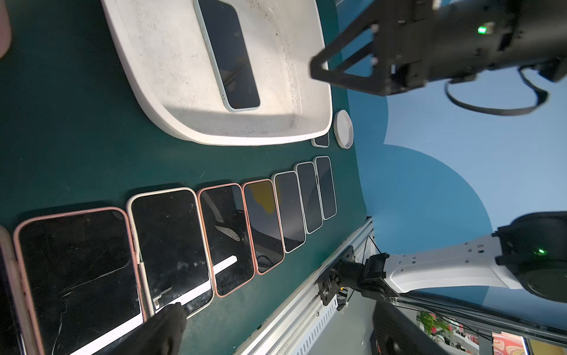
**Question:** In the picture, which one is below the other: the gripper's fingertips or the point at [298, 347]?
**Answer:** the point at [298, 347]

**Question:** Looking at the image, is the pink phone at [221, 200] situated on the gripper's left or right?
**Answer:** left

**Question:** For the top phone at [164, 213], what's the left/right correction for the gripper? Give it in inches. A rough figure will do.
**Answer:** 5 in left

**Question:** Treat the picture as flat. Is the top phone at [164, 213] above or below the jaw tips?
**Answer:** above

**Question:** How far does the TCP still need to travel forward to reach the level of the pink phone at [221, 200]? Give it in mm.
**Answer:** 191 mm

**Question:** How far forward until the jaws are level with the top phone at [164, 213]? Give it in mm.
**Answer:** 135 mm

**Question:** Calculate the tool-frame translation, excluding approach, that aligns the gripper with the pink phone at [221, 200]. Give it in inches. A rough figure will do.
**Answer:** 3 in left and 2 in down

